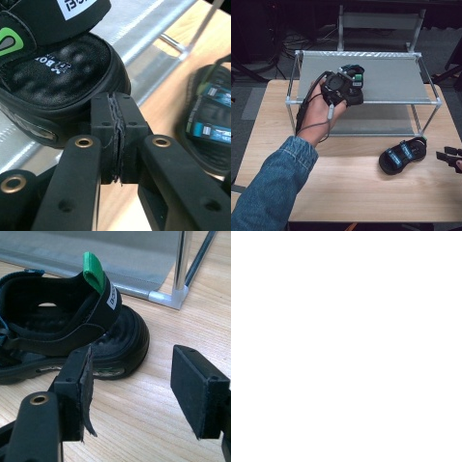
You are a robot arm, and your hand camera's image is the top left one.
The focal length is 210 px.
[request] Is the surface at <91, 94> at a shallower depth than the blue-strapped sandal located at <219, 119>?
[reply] yes
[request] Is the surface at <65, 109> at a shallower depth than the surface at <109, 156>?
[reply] no
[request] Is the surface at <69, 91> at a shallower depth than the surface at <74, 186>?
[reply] no
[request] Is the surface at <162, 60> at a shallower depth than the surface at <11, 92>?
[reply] no
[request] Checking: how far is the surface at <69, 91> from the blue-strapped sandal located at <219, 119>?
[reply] ~10.8 in
